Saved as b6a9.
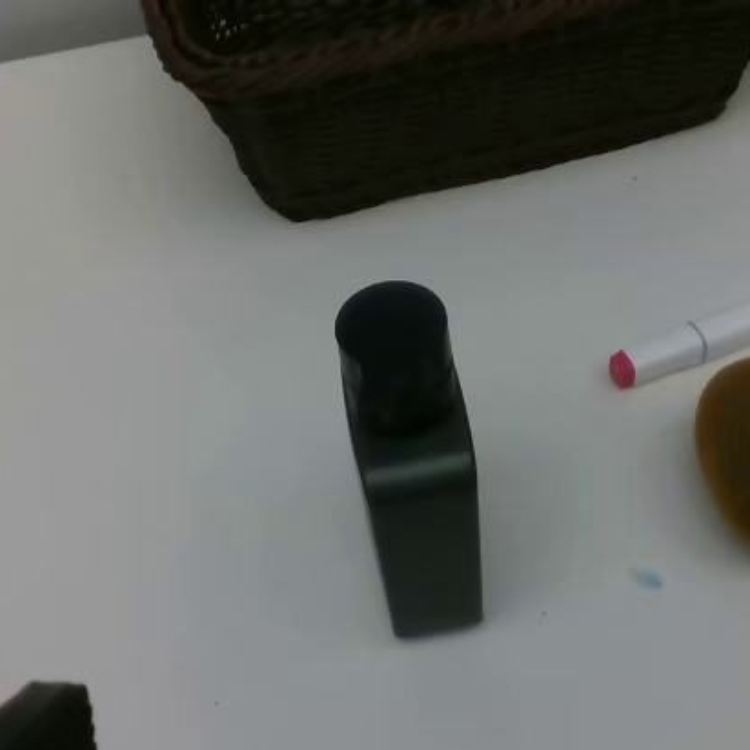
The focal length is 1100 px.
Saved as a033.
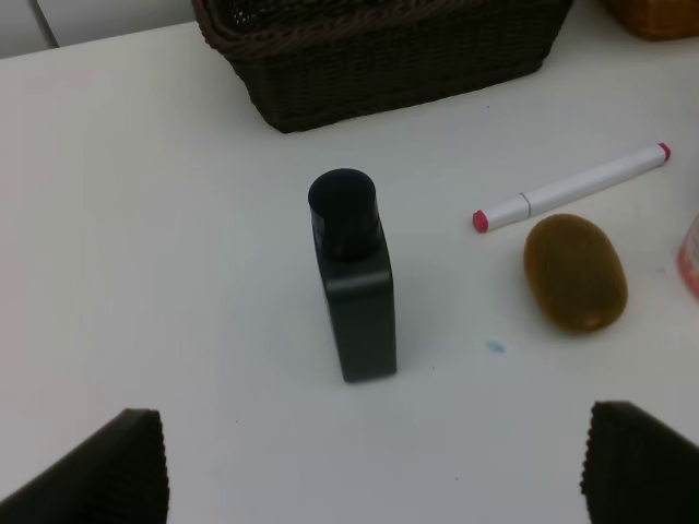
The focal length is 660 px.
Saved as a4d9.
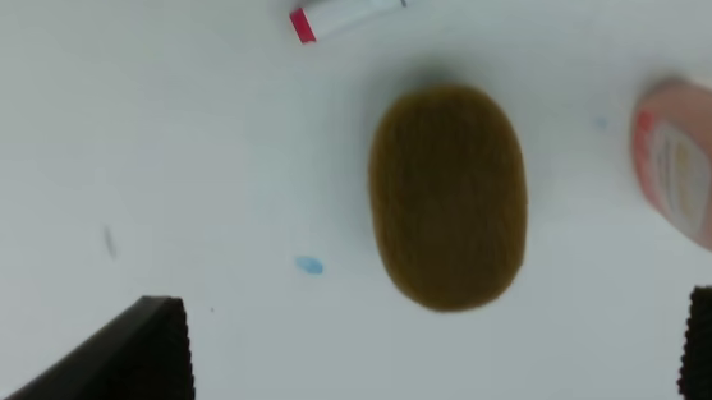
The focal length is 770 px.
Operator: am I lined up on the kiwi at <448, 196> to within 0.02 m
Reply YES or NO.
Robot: NO
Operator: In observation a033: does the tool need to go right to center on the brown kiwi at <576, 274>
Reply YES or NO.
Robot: YES
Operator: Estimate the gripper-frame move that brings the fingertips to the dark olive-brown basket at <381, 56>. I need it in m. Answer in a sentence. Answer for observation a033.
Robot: Relative to the gripper's fingertips, the dark olive-brown basket at <381, 56> is positioned 0.018 m right, 0.027 m up and 0.401 m forward.
